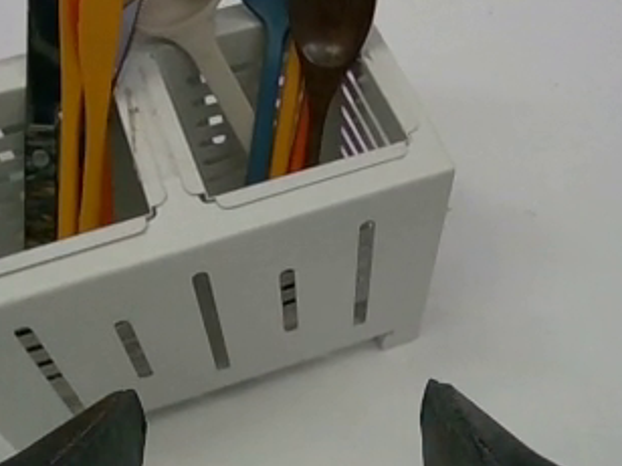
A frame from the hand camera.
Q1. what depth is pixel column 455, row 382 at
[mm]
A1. 370 mm

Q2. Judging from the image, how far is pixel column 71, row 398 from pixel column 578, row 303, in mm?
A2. 244 mm

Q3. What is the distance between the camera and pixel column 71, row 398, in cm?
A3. 31.3 cm

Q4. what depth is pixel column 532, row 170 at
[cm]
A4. 44.0 cm

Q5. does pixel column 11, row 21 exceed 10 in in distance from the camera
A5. yes

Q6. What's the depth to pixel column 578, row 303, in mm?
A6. 393 mm

